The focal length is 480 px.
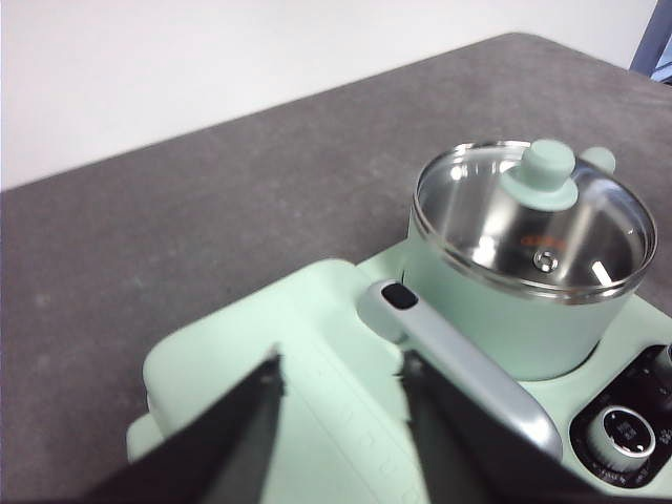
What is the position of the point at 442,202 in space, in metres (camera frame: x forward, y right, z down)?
(0.354, 0.073, -0.038)

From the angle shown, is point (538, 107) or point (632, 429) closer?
point (632, 429)

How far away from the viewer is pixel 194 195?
55.7 centimetres

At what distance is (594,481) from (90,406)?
349mm

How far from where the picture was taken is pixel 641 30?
1324 mm

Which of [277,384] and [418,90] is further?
[418,90]

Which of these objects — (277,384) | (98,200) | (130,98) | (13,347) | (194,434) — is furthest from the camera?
(130,98)

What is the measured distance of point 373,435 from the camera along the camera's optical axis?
264 mm

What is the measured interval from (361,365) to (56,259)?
1.153 ft

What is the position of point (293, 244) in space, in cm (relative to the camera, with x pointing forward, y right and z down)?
(50.2, -5.3, -0.9)

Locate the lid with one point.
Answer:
(495, 221)

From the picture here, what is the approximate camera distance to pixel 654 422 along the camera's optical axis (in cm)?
30.4

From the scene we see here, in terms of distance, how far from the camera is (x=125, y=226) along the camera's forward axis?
0.51 metres

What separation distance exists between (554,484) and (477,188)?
30.9cm

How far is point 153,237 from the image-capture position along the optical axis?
503 mm

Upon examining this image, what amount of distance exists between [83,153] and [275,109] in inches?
10.49

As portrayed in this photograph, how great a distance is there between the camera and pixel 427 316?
0.908ft

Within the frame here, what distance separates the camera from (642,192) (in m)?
0.59
